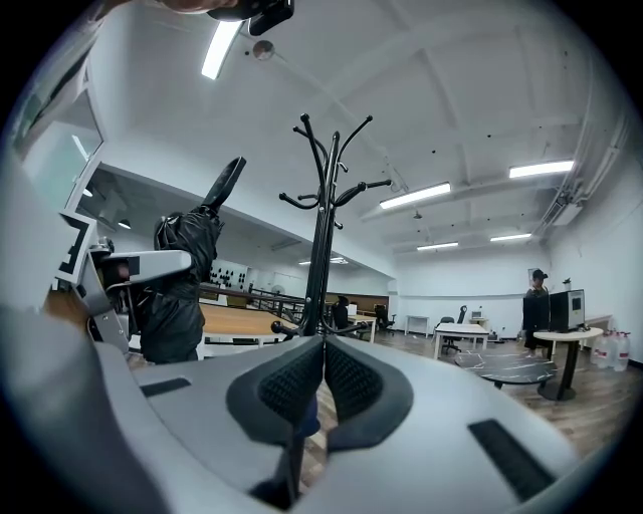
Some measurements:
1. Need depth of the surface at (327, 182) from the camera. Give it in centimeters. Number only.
42.5
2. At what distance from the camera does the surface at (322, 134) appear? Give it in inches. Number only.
91.8
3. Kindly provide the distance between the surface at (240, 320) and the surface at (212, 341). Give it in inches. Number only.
53.6
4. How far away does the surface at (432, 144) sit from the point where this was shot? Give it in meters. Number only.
1.953
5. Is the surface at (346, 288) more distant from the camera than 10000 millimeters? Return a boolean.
false
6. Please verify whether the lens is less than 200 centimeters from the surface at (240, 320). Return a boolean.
true
